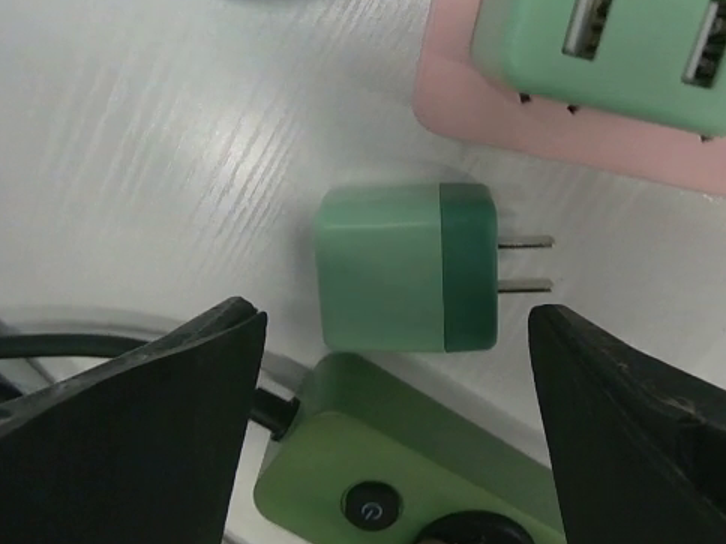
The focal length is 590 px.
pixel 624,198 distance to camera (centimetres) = 15.8
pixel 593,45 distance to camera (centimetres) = 8.0
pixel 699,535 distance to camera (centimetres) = 6.4
